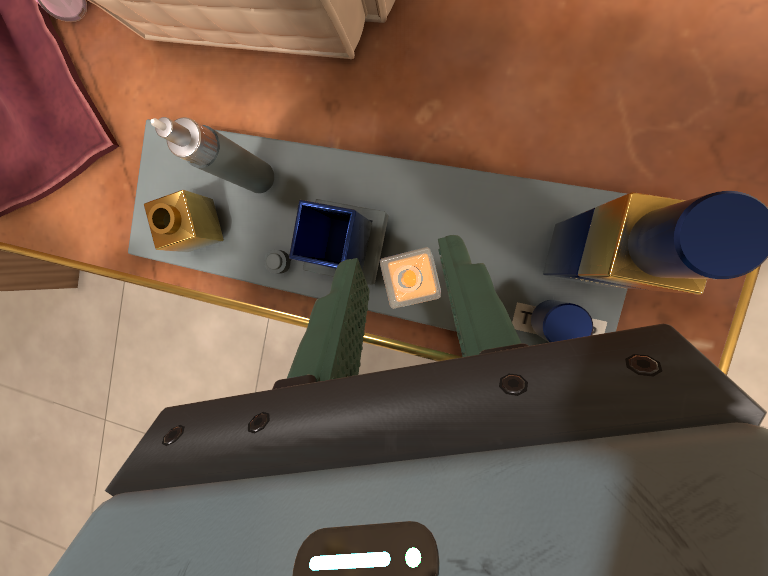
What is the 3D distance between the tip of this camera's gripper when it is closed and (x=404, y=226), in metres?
0.08

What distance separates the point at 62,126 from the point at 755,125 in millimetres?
515

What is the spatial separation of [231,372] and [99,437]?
65.3 cm

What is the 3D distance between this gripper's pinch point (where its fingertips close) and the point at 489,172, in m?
0.11

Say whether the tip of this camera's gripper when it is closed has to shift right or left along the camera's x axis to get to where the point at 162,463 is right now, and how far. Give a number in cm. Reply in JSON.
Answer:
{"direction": "left", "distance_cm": 5.3}

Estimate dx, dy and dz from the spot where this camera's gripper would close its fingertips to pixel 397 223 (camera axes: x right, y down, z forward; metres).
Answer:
(0.001, -0.035, 0.072)

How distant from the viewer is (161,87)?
26.5cm

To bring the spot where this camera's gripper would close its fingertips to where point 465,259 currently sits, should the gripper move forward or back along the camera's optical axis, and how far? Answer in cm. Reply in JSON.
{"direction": "back", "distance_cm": 3.0}

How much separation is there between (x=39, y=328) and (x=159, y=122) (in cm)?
172.4

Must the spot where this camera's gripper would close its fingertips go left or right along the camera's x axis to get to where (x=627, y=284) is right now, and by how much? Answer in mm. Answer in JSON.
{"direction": "right", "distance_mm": 102}

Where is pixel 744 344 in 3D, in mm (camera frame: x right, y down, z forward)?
(979, 153, 869)

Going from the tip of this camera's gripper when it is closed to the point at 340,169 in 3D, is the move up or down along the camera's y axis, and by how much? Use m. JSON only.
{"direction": "up", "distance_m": 0.075}

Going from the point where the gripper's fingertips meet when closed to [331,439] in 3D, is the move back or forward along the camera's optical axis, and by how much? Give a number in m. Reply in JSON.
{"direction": "back", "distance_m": 0.095}

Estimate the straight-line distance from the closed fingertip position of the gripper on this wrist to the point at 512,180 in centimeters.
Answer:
11.3

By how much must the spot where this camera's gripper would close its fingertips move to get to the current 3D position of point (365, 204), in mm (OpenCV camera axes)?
(-22, -49, 76)

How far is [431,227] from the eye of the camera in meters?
0.22

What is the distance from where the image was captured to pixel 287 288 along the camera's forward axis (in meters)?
0.24

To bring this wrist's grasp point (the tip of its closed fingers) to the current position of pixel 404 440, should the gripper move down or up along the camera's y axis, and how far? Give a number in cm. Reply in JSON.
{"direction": "down", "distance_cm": 3.6}

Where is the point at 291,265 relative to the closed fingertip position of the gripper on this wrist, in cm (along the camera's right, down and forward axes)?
(-7.8, -0.6, 8.8)

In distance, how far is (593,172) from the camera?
0.696 ft
